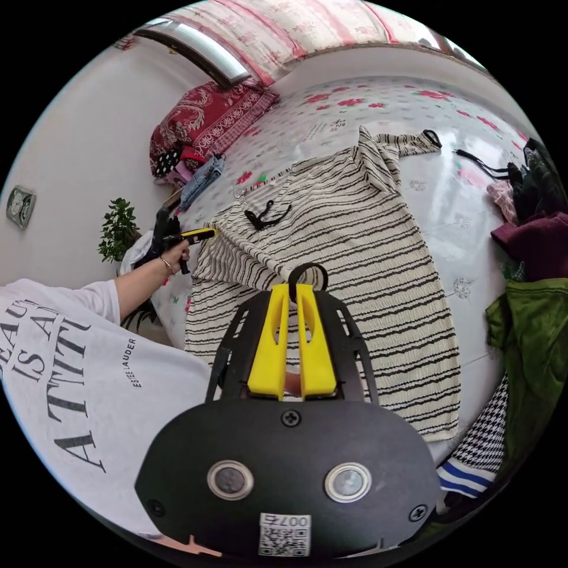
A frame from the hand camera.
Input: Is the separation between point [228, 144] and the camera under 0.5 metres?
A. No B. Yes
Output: A
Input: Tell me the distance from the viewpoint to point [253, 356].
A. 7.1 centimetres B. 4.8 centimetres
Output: A
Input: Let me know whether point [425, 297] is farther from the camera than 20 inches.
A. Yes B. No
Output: B
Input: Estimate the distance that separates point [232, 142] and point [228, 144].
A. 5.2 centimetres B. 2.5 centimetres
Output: A
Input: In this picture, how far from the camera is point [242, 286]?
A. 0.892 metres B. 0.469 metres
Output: B
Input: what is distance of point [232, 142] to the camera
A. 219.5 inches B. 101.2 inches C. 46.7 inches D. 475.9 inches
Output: C
